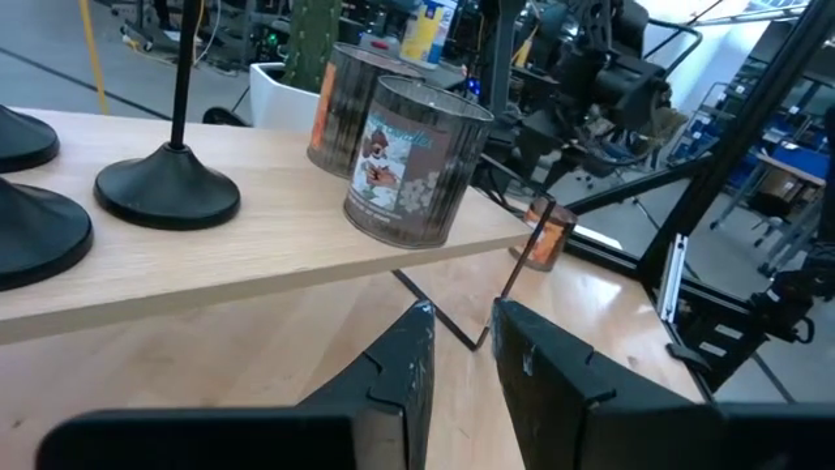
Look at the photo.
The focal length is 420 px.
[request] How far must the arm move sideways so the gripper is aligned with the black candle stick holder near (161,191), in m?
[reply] Should be 0.142 m to the left.
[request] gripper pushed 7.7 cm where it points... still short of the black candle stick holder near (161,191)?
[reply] Yep
